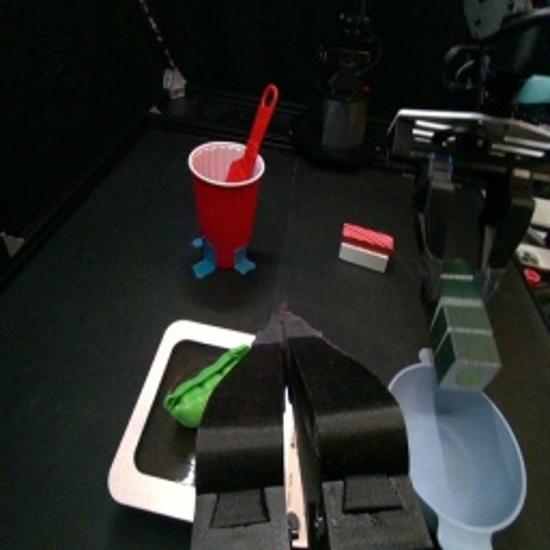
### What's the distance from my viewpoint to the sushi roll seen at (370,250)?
~0.505 metres.

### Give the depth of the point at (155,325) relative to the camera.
~0.417 metres.

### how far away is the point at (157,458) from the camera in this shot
~0.306 metres.

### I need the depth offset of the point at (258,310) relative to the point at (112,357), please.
~0.063 metres.

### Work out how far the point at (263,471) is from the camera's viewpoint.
~0.069 metres.

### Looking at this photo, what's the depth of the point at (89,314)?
~0.418 metres.

